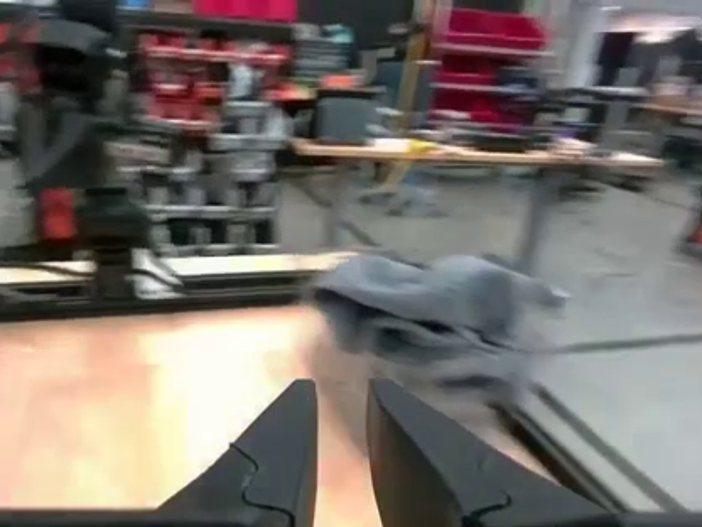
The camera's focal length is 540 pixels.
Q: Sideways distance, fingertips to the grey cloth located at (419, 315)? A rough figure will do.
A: right 10 centimeters
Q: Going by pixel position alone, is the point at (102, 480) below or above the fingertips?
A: below
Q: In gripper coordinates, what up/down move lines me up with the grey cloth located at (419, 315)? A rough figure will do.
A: down 10 centimeters
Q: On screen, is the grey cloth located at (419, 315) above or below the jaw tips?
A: above
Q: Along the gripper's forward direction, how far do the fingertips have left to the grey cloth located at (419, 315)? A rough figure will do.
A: 31 centimeters
